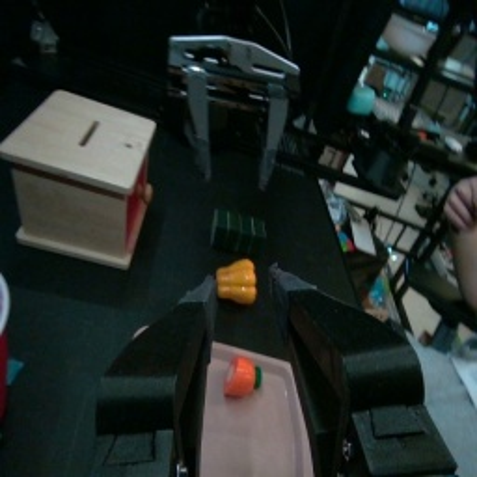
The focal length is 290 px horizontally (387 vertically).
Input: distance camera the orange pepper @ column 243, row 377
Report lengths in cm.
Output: 33 cm or so.
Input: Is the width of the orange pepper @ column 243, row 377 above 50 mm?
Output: no
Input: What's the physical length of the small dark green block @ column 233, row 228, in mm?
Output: It's about 89 mm long.
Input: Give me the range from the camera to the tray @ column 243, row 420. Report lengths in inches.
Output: Estimated at 13 in.
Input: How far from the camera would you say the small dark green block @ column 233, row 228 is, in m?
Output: 0.47 m, roughly.
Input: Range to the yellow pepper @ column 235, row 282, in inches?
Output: Roughly 16 in from the viewpoint.
